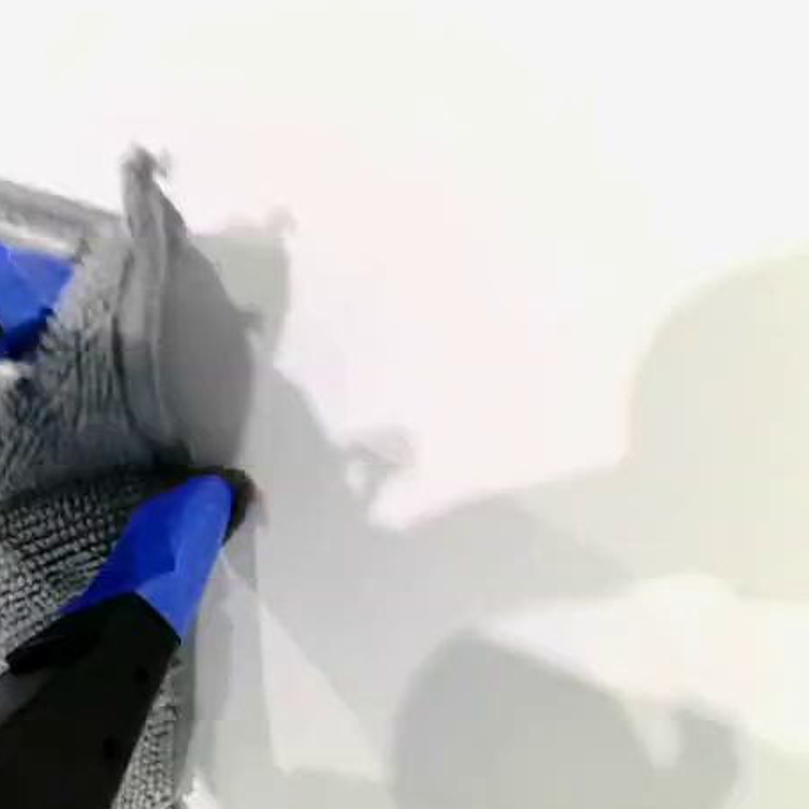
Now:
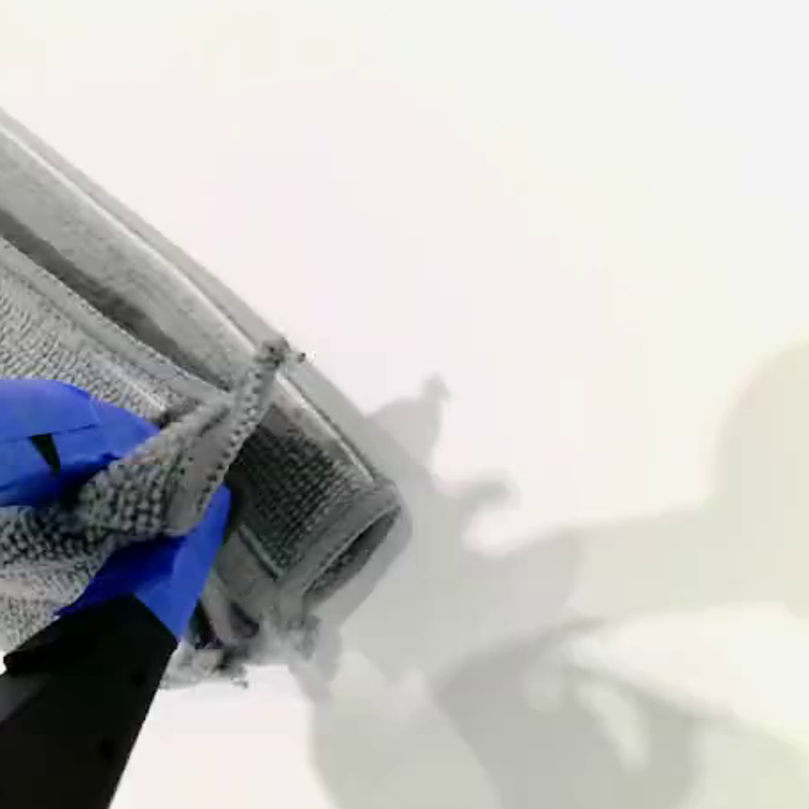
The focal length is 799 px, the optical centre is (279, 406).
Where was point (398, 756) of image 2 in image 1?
out of view
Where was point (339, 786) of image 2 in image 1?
out of view
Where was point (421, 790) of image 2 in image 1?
out of view
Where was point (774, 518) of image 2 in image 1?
[769, 772]
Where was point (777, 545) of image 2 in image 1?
[775, 796]
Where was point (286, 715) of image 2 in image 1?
out of view
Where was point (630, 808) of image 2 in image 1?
out of view
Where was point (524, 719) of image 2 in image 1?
out of view
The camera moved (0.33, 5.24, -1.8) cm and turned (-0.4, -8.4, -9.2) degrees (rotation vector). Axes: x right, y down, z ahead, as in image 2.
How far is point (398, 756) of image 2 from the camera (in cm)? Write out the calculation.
In image 1: out of view, so can't triangulate
Depth: about 17.6 cm
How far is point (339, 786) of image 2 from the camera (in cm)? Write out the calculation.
In image 1: out of view, so can't triangulate
Depth: about 18.2 cm
